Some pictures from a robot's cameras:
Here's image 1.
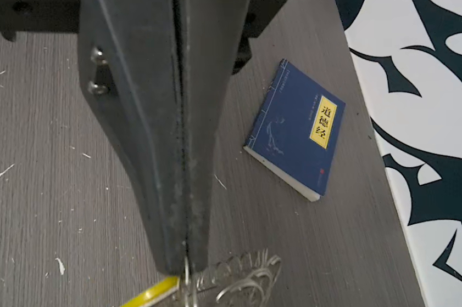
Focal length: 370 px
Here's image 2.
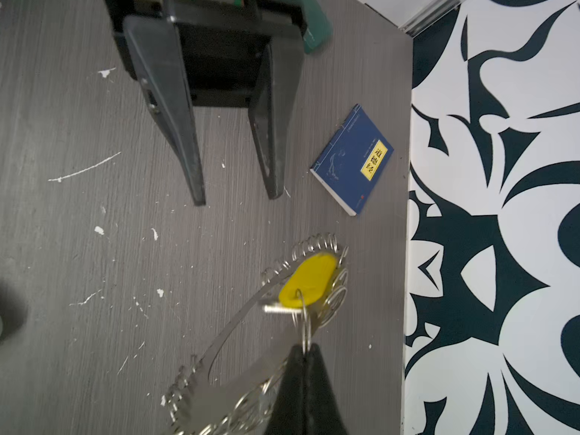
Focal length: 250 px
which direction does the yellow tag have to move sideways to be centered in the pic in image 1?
left

